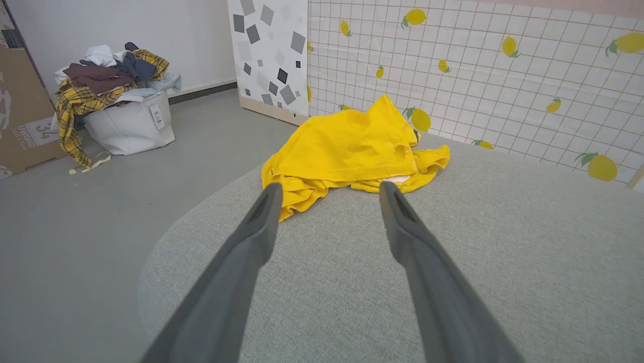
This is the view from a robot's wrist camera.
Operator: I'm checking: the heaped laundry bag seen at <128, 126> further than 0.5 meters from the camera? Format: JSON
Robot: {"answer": true}
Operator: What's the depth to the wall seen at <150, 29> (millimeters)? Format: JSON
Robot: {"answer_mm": 1377}
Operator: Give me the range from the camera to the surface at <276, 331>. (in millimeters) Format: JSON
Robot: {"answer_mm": 203}
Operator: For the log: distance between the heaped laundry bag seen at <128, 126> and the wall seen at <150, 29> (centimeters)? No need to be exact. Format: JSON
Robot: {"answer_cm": 74}
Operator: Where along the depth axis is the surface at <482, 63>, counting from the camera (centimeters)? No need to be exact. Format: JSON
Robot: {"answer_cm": 79}
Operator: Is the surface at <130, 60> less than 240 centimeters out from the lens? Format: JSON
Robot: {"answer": true}
